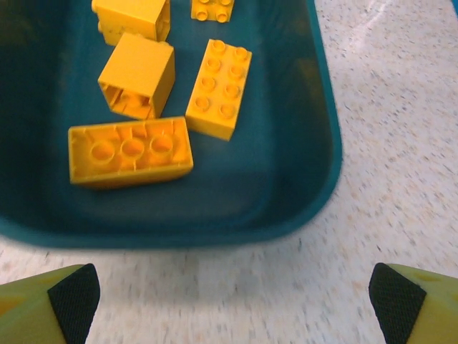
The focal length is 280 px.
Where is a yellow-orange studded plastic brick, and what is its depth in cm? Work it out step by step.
Location: (213, 107)
Edge pixels: (196, 82), (242, 96)
Span in pixels = sqrt((242 - 196)**2 + (96 - 82)**2) = 48 px
Actual span ~ 3.1 cm
Distance = focal length * actual span / span in pixels = 280 * 3.1 / 48 = 18.1 cm
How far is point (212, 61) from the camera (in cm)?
18.6
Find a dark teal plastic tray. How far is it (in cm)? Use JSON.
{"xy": [253, 186], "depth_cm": 18.4}
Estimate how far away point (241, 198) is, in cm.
18.0
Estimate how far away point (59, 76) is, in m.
0.18
